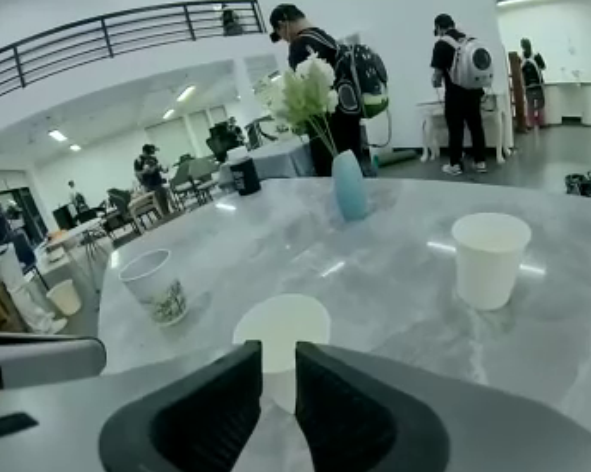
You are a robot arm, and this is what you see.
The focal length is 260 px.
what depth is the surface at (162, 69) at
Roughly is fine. about 348cm
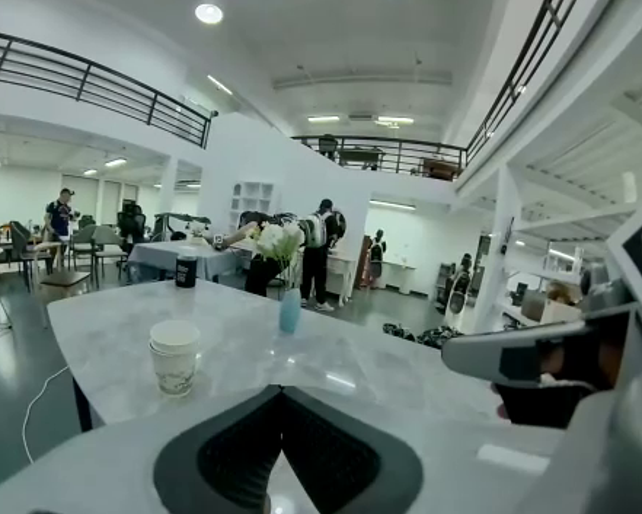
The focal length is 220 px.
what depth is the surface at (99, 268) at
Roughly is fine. about 251cm
